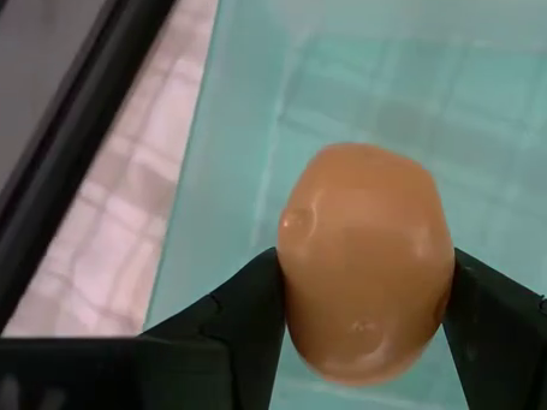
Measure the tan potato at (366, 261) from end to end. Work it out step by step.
Actual size ≈ 5.7 cm
Edge pixels: (349, 143), (384, 380)
Apparent size = √((384 − 349)² + (380 − 143)²) = 240 px
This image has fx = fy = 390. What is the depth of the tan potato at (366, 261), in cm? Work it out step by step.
Distance = focal length × actual size / apparent size = 390 × 5.7 / 240 = 9.3 cm
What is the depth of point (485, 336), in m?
0.075
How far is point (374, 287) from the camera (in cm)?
8.5
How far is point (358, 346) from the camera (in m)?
0.088
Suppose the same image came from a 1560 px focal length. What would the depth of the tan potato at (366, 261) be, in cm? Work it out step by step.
Distance = focal length × actual size / apparent size = 1560 × 5.7 / 240 = 37.0 cm
